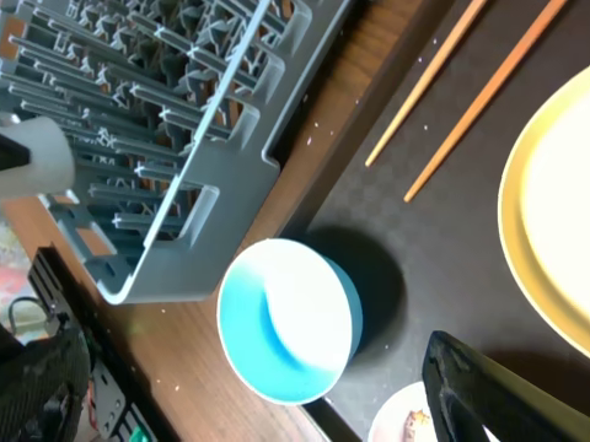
can u tell if the light blue bowl at pixel (291, 324) is left or right of gripper
A) right
B) left

A) right

How far would my fingertips travel in a straight line to get to the yellow plate at pixel (572, 204)?
A) 66 millimetres
B) 231 millimetres
C) 124 millimetres

B) 231 millimetres

Depth estimate for the light blue bowl at pixel (291, 324), please.
A) 339 millimetres
B) 596 millimetres
C) 1049 millimetres

A) 339 millimetres

